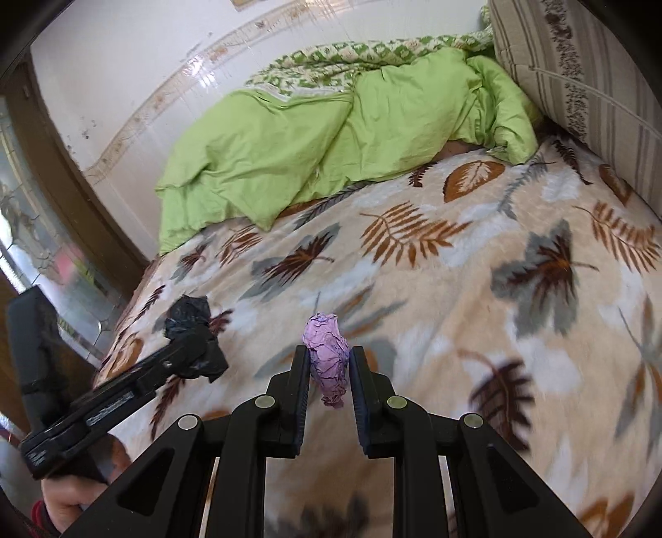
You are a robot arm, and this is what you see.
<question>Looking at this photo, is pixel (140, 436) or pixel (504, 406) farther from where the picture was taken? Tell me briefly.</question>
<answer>Looks like pixel (140, 436).</answer>
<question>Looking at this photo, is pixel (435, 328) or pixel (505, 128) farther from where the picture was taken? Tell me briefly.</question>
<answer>Looks like pixel (505, 128).</answer>
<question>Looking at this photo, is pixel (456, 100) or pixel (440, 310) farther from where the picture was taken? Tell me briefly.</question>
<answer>Looks like pixel (456, 100).</answer>
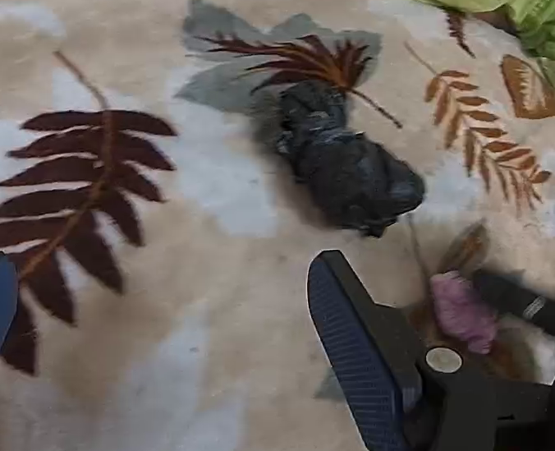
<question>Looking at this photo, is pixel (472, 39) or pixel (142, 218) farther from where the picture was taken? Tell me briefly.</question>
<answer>Looks like pixel (472, 39).</answer>
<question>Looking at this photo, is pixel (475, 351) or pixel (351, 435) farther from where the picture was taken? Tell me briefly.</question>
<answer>Looks like pixel (475, 351).</answer>
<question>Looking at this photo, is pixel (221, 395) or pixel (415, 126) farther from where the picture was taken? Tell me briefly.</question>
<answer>Looks like pixel (415, 126).</answer>
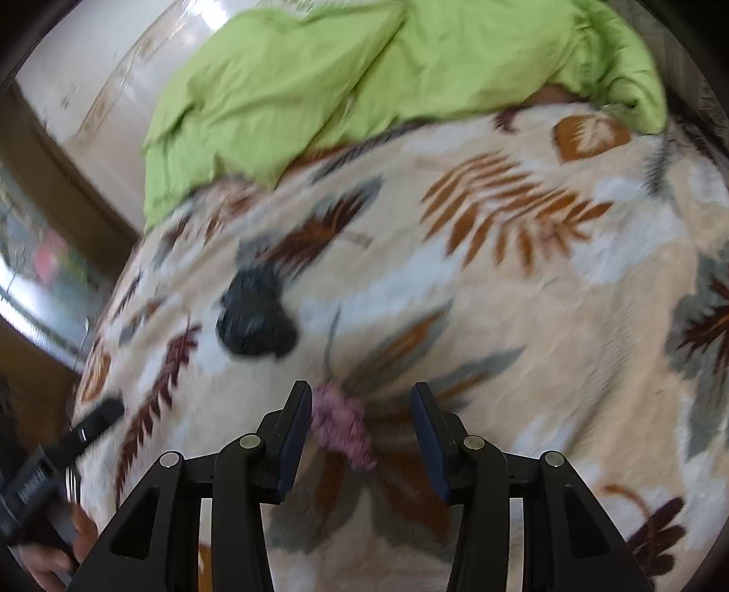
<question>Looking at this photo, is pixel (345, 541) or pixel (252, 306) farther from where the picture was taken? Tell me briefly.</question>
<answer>Looks like pixel (252, 306).</answer>
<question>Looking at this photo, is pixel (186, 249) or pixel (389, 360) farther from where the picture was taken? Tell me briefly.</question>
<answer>Looks like pixel (186, 249).</answer>
